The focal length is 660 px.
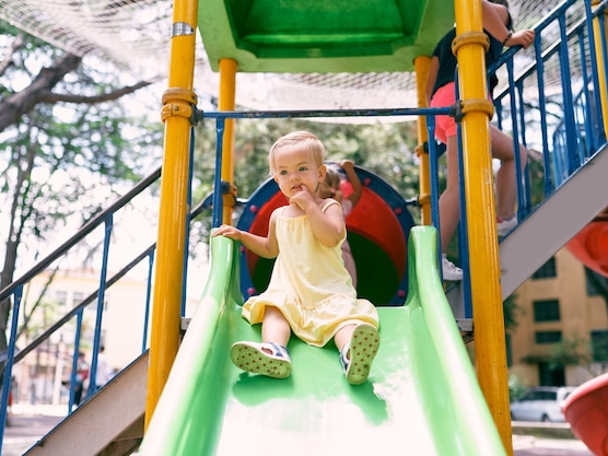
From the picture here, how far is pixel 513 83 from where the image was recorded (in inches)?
130

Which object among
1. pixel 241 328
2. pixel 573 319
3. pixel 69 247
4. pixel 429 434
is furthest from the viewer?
pixel 573 319

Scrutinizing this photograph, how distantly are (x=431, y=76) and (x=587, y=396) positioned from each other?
2794 mm

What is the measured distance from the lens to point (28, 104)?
491 inches

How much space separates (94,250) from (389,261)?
11750 millimetres

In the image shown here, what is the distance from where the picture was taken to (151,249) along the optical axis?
430 centimetres

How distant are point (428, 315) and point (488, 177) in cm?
69

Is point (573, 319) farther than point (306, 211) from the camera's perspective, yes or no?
Yes

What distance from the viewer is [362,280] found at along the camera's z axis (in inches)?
174

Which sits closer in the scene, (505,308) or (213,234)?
(213,234)

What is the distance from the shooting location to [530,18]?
19.2 ft

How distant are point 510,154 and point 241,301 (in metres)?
1.79

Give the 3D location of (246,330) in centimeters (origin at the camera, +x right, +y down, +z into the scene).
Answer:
(-23, 41, 258)

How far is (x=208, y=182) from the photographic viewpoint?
47.7ft

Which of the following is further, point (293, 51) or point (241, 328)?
point (293, 51)

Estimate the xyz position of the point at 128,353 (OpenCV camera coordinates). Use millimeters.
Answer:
(-12311, 8820, 45730)

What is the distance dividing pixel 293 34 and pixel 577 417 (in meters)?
3.70

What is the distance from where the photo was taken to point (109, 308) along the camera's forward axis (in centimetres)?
4595

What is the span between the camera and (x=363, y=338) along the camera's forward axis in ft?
6.90

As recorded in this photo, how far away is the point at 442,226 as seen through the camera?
11.9 ft

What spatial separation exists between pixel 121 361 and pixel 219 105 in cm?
4452

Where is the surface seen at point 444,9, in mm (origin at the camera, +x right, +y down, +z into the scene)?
(929, -1447, 4355)

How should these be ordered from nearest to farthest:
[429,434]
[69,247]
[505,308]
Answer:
[429,434] < [69,247] < [505,308]
